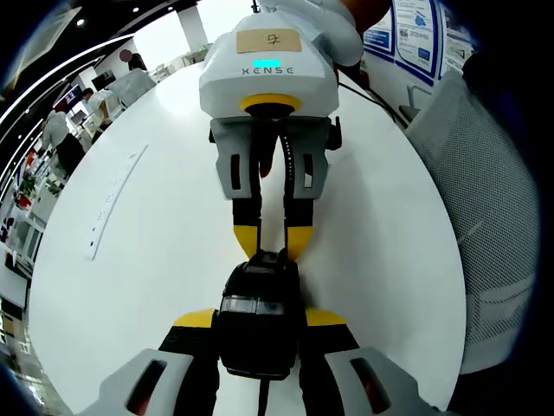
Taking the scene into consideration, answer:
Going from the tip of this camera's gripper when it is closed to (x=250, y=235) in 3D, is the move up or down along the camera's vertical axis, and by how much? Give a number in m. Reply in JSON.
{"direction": "up", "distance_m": 0.045}

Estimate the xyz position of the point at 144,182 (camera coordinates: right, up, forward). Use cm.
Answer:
(-22.2, 6.6, 28.1)

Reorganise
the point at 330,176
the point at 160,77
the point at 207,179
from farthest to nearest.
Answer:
the point at 160,77 → the point at 207,179 → the point at 330,176

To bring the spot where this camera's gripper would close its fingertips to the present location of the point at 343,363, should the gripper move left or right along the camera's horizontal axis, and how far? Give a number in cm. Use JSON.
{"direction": "right", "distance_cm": 2.6}

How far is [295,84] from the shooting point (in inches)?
2.36

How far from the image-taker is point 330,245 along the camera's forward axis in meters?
0.180

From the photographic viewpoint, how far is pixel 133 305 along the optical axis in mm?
168

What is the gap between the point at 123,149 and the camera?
1.282 feet

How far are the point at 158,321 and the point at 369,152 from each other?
365mm

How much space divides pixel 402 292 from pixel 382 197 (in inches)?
4.68

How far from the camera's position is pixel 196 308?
0.163 meters

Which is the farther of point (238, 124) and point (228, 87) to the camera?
point (238, 124)

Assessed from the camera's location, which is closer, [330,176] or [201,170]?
[330,176]

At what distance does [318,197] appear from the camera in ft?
0.448

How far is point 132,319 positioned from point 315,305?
0.217 m

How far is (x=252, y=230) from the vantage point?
0.500ft

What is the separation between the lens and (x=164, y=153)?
316 mm

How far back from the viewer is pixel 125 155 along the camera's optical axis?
1.191 ft

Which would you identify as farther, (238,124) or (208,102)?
(238,124)

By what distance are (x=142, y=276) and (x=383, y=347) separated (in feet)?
0.926

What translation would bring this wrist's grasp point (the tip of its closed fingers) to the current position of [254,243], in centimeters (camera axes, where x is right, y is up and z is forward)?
(-1.3, 3.8, 4.1)

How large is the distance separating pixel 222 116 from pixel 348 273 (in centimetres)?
16.9

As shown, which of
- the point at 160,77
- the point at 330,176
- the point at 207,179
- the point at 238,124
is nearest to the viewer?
the point at 238,124

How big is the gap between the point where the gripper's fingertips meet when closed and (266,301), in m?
0.037

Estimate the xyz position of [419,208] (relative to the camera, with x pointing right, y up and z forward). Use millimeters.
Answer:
(204, 14, 182)

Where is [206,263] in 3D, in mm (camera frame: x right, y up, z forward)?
(-64, -48, 188)

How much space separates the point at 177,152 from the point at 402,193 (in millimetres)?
377
